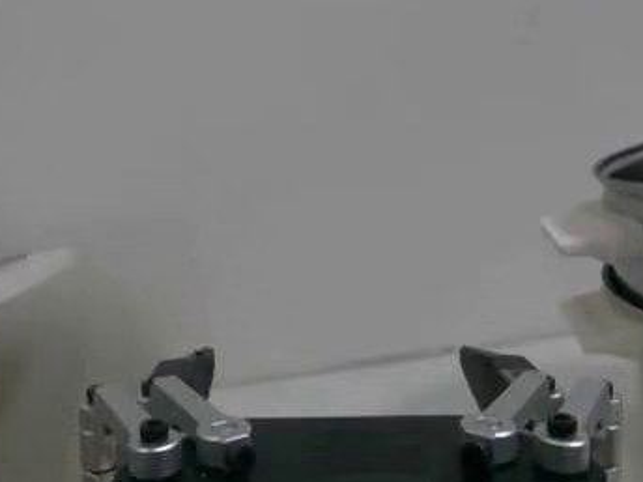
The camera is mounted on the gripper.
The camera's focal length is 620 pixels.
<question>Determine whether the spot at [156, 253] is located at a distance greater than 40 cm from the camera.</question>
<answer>yes</answer>
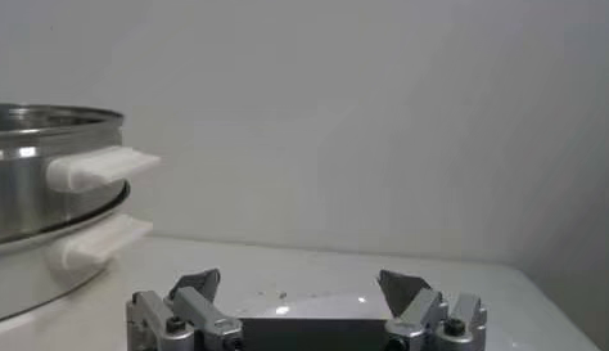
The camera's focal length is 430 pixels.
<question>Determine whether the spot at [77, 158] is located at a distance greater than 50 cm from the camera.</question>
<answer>no</answer>
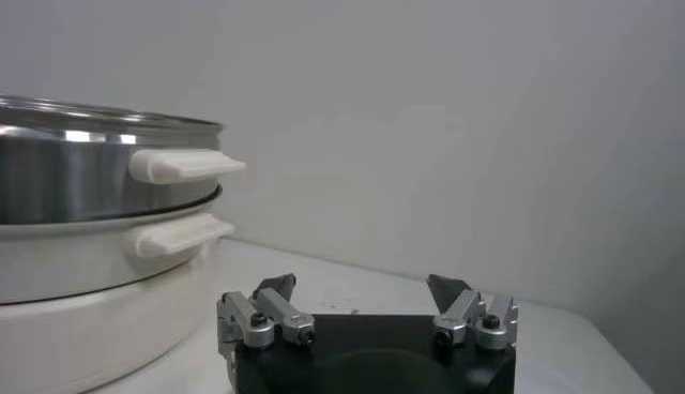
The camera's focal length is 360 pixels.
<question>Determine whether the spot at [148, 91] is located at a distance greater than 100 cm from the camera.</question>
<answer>no</answer>
